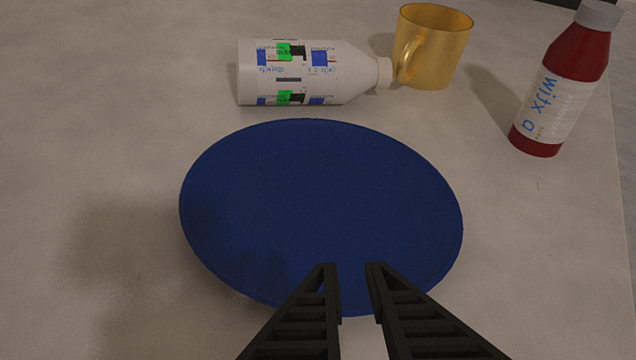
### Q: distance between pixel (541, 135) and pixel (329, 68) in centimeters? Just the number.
19.0

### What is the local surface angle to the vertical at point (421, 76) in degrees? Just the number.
5

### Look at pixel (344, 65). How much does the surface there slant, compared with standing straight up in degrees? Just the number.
40

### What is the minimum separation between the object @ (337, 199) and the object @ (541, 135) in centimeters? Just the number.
10.7

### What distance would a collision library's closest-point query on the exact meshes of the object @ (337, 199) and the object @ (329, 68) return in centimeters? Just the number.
2.6

